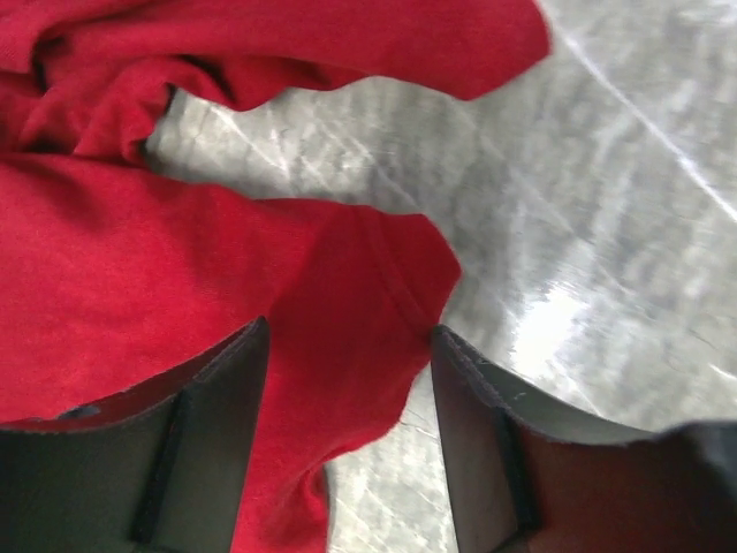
How far must the jaws travel forward to reach the level of the red cloth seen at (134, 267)? Tell me briefly.
25 mm or so.
how much to nudge the hand left or right for the red cloth
Tell me briefly.
For the red cloth: 79 mm to the left.
